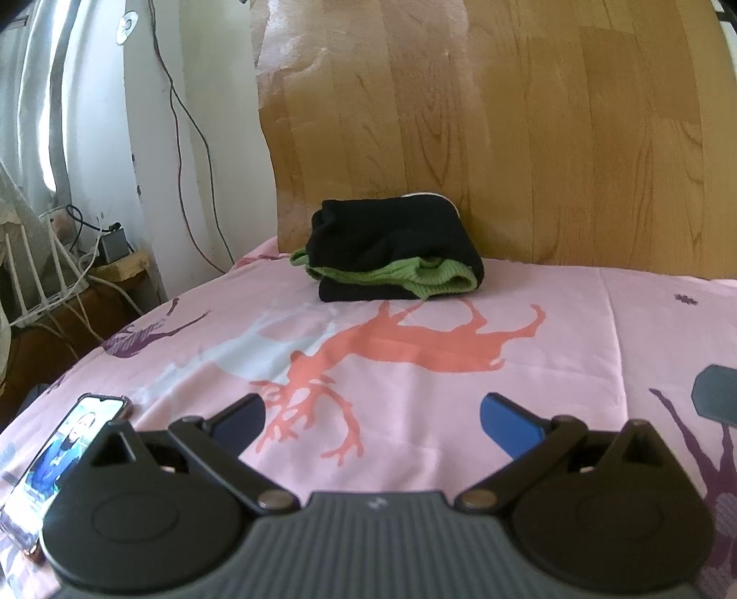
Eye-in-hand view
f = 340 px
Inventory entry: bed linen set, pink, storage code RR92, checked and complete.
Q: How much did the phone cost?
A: Can't tell from the photo.
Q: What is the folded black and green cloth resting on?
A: The pink patterned sheet.
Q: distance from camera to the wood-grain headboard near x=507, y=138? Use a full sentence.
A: Relative to the camera, the wood-grain headboard near x=507, y=138 sits at a depth of 15.3 inches.
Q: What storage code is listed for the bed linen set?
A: The storage code listed is RR92.
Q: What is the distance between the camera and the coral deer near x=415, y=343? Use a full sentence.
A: The distance between the lens and the coral deer near x=415, y=343 is 10.8 inches.
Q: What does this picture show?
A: A robot gripper is held over a bed with a pink, deer-patterned sheet, with a folded dark and green cloth near a wooden headboard and a phone at the left.
